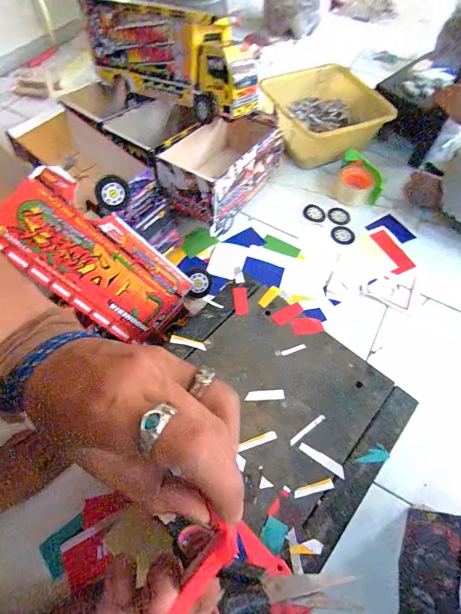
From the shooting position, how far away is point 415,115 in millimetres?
781

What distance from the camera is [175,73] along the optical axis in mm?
610

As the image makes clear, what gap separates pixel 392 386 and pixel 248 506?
8.25 inches

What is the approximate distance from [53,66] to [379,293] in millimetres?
1256

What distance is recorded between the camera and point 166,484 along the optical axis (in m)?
0.17

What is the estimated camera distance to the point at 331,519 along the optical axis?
31.6 cm

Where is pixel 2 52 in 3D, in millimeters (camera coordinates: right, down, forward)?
(-707, -791, 1002)

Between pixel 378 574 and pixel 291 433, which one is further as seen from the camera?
pixel 378 574

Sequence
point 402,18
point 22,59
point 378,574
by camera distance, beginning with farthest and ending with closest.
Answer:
point 402,18 > point 22,59 > point 378,574

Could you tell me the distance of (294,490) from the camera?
1.076 ft

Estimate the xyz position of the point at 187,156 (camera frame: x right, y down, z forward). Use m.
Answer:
(-0.087, -0.305, 0.653)

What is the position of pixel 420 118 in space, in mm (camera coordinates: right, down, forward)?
(461, -457, 781)

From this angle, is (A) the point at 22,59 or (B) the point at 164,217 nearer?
(B) the point at 164,217

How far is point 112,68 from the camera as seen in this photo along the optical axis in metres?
0.67

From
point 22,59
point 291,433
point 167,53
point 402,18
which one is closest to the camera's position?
point 291,433

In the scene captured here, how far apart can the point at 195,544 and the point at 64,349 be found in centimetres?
12.9

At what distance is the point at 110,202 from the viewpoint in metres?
0.47

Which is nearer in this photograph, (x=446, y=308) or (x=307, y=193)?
(x=446, y=308)

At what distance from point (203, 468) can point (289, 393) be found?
0.26m

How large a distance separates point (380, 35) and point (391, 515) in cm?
184.5

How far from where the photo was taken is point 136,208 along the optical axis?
0.59 metres

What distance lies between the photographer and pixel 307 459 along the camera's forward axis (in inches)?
13.47

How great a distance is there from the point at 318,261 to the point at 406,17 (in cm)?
167.5
